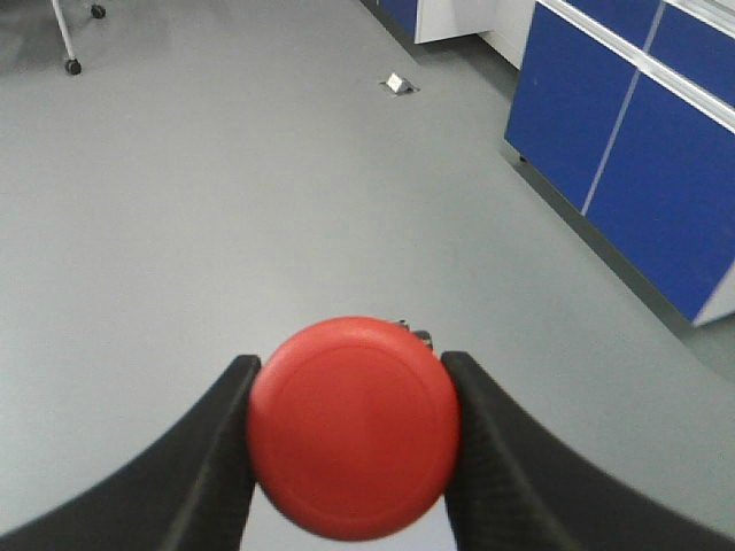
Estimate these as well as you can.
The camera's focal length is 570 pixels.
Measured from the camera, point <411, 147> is 74 in away.
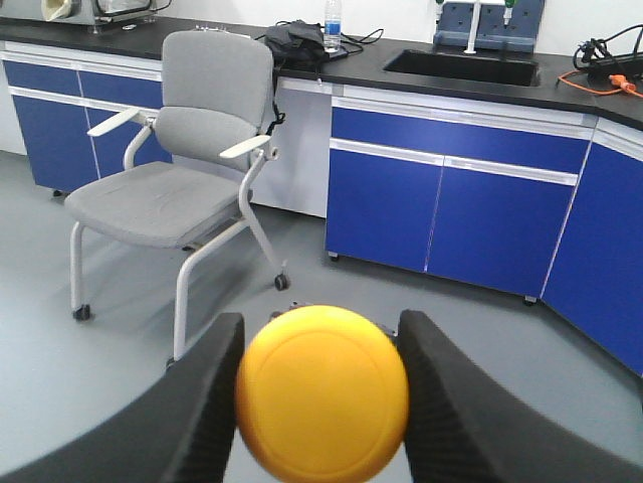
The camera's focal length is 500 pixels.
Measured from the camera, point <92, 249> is 82 in away.
